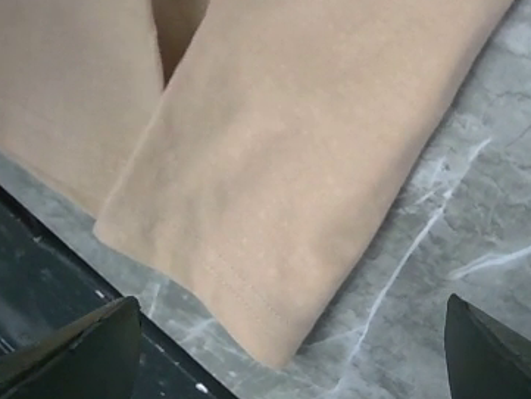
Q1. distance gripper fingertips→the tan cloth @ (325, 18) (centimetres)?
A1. About 10.0 cm straight-line.

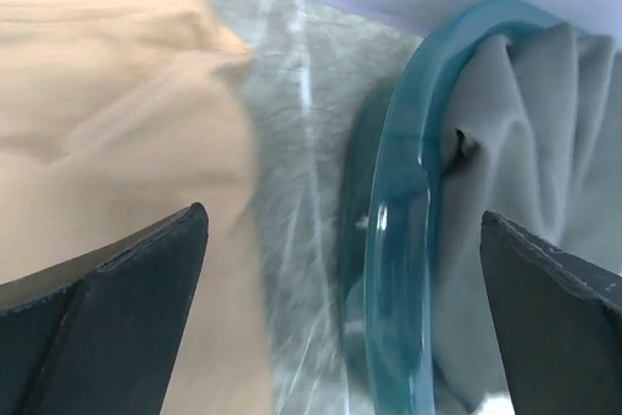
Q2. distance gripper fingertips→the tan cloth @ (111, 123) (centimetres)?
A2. About 10.3 cm straight-line.

